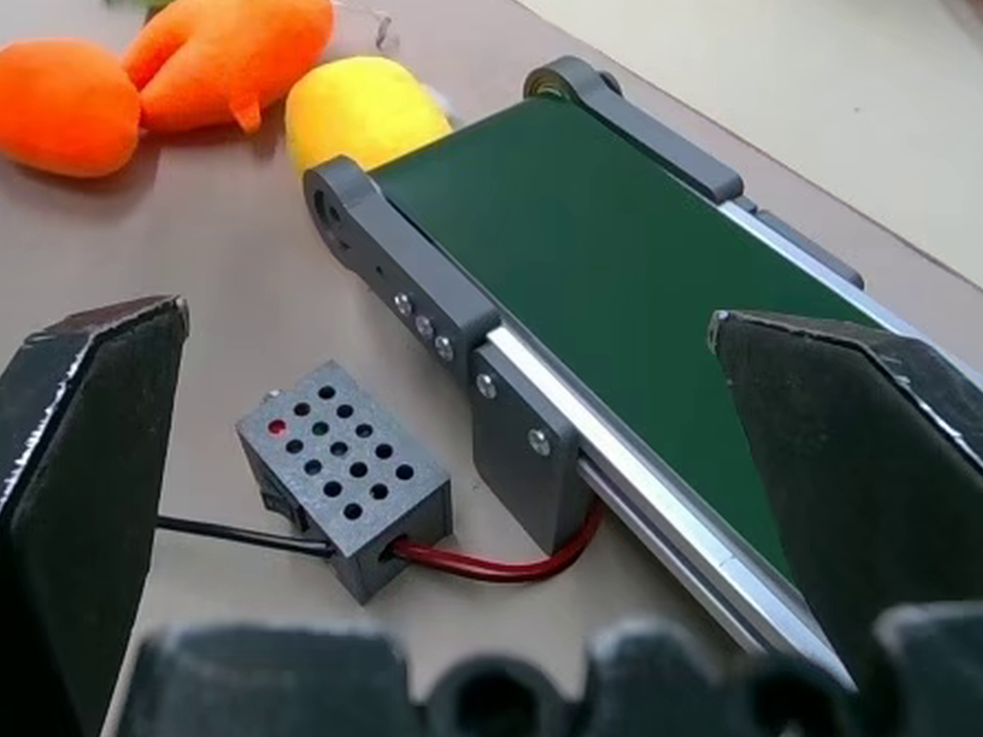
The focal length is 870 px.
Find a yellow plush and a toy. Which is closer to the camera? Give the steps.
Yellow plush: at (363, 108), depth ≈ 35.7 cm
Toy: at (232, 47), depth ≈ 40.0 cm
Comparison: 35.7 < 40.0
Answer: yellow plush
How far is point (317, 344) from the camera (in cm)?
32.7
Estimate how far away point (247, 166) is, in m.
0.401
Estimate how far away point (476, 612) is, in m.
0.251
